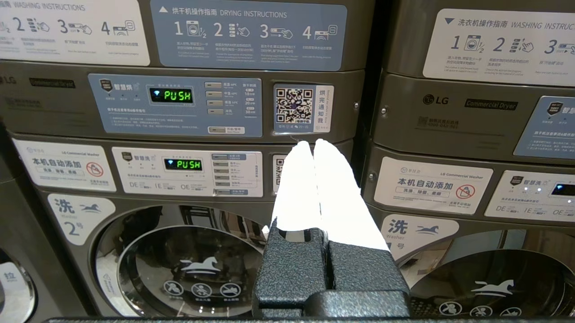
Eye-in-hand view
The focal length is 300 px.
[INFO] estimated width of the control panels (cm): 10.3
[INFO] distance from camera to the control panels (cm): 49.6
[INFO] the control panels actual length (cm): 27.7
